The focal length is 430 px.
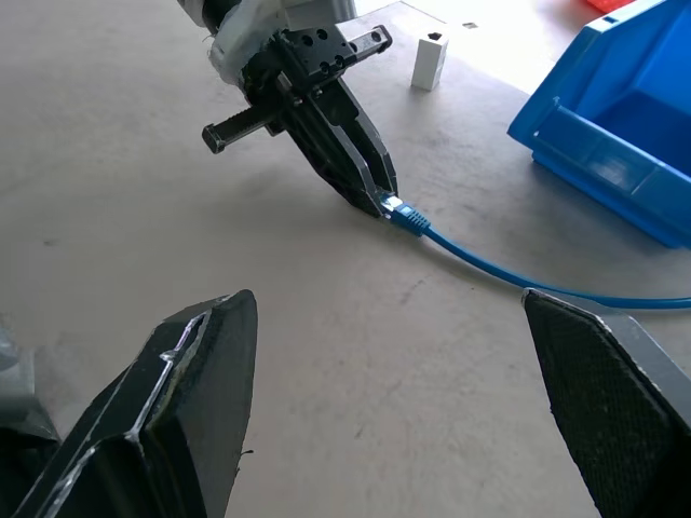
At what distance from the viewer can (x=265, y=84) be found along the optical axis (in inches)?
8.63

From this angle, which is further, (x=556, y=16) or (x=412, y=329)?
(x=556, y=16)

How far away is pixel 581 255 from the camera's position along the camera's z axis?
0.230m

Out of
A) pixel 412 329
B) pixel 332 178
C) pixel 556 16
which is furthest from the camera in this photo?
pixel 556 16

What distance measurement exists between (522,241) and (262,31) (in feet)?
0.568

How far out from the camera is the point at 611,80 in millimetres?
272

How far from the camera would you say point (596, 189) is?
242 millimetres

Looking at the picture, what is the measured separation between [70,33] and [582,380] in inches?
17.06

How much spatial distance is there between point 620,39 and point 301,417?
27.0 centimetres

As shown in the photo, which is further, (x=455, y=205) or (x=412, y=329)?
(x=455, y=205)

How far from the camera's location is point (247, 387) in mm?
92

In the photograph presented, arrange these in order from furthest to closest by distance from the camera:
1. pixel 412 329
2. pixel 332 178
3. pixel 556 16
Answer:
pixel 556 16 > pixel 332 178 > pixel 412 329

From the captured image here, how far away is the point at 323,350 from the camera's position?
0.631 ft

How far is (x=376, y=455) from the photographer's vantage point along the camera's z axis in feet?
0.547

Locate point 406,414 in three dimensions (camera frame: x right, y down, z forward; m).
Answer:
(0.028, 0.065, 0.177)

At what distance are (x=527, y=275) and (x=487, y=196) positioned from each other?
0.190 feet

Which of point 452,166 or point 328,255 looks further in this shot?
point 452,166

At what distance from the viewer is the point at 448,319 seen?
204 mm

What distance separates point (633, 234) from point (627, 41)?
116mm

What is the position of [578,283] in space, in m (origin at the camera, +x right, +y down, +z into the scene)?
(0.124, 0.013, 0.219)

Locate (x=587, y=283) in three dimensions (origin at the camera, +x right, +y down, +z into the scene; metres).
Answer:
(0.129, 0.013, 0.220)

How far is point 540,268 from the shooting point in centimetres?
22.4

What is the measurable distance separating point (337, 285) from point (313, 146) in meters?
0.077
